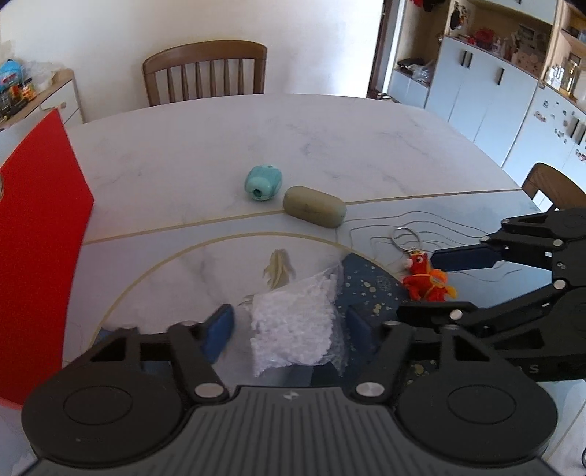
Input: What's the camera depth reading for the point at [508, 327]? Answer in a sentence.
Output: It's about 96 mm away.
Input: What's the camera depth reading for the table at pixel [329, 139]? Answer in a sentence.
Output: It's about 329 mm away.
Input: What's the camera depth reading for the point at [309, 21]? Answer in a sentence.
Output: It's about 836 mm away.
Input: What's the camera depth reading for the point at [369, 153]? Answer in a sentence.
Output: It's about 315 mm away.
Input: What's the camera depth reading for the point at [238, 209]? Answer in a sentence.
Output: It's about 232 mm away.
